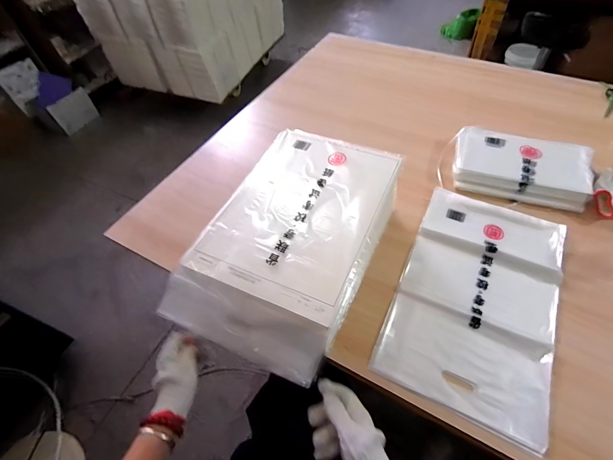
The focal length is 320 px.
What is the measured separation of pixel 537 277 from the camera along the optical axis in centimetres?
62.2

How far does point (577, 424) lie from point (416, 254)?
14.54 inches

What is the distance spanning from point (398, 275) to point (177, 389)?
0.451m

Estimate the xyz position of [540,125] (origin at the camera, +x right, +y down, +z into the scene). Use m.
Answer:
(0.709, -0.317, 0.946)

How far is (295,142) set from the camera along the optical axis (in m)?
0.686

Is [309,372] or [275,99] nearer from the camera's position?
[309,372]

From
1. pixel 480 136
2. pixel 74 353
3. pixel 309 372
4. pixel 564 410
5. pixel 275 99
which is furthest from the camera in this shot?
pixel 74 353

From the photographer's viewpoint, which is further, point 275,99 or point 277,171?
point 275,99

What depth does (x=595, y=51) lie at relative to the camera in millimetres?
1893

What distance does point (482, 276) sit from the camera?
649 millimetres

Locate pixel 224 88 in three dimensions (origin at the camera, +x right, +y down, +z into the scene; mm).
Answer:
(-588, -1017, 2323)

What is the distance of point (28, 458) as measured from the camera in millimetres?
1168

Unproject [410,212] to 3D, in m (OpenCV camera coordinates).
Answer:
(0.251, -0.043, 0.761)

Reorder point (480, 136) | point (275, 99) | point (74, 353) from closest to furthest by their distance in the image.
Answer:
point (480, 136), point (275, 99), point (74, 353)

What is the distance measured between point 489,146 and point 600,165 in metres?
0.287

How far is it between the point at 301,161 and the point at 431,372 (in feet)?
1.493

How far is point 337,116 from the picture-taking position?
1123mm

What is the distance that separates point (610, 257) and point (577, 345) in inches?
9.06

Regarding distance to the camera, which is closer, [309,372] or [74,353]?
[309,372]

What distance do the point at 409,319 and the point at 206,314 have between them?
369 mm

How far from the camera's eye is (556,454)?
46.3cm

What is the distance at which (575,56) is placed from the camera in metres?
1.912

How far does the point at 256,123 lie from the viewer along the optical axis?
106.6cm
